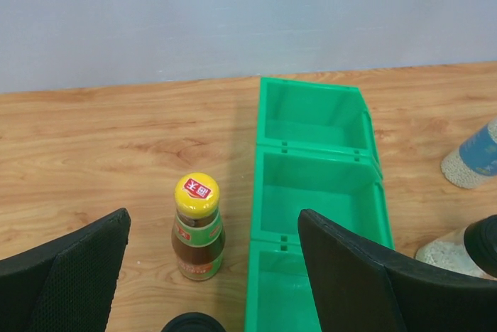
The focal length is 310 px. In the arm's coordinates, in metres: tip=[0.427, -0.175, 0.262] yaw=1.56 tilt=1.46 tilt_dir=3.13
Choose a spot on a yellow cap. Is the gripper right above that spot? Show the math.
Yellow cap: at (197, 188)
Going straight down, the gripper lands at: (207, 307)
Error right in the image ~ -0.010 m
Error up in the image ~ 0.044 m
Image right, in the arm's axes = (cos(yaw), sin(yaw)) = (cos(1.56), sin(1.56)) = (0.011, 1.000)
Image up, in the arm's axes = (-sin(yaw), cos(yaw)) = (-1.000, 0.011)
Move = error right * image right + error up * image up = -0.010 * (0.011, 1.000) + 0.044 * (-1.000, 0.011) = (-0.044, -0.010) m
New position = tip + move = (0.427, -0.175) + (-0.044, -0.010) = (0.383, -0.185) m
Length of the move = sqrt((-0.044)**2 + (-0.010)**2) = 0.045 m
Lined up (within 0.02 m)? 0.045 >= 0.02, so no
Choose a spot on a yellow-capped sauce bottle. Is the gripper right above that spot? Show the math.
Yellow-capped sauce bottle: at (197, 234)
Going straight down, the gripper lands at: (207, 307)
Error right in the image ~ -0.011 m
Error up in the image ~ 0.028 m
Image right, in the arm's axes = (cos(yaw), sin(yaw)) = (cos(1.56), sin(1.56)) = (0.011, 1.000)
Image up, in the arm's axes = (-sin(yaw), cos(yaw)) = (-1.000, 0.011)
Move = error right * image right + error up * image up = -0.011 * (0.011, 1.000) + 0.028 * (-1.000, 0.011) = (-0.028, -0.011) m
New position = tip + move = (0.427, -0.175) + (-0.028, -0.011) = (0.399, -0.186) m
Length of the move = sqrt((-0.028)**2 + (-0.011)**2) = 0.030 m
Lined up (within 0.02 m)? 0.030 >= 0.02, so no
